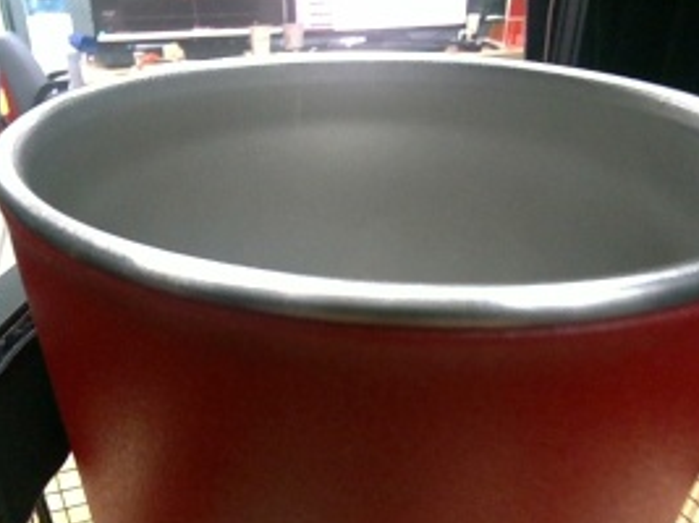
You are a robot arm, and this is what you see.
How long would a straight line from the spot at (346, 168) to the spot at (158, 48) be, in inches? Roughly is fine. 64 in
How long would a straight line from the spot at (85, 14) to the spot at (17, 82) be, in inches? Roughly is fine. 64 in
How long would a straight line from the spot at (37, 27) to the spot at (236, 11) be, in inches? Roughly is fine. 79 in
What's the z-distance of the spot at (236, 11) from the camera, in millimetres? 1733 mm
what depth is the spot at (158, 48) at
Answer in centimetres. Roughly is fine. 156 cm
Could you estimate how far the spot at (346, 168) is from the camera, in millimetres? 130 mm
